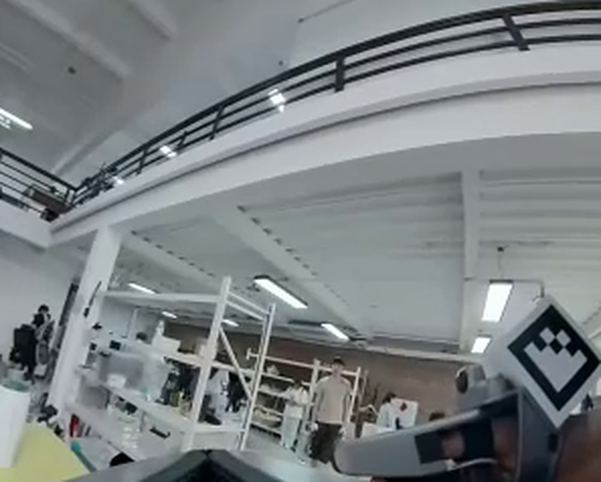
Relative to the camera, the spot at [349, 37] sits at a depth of 2.83 meters.
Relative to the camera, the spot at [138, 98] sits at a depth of 4.90 meters.
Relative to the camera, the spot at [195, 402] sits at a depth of 1.57 meters.
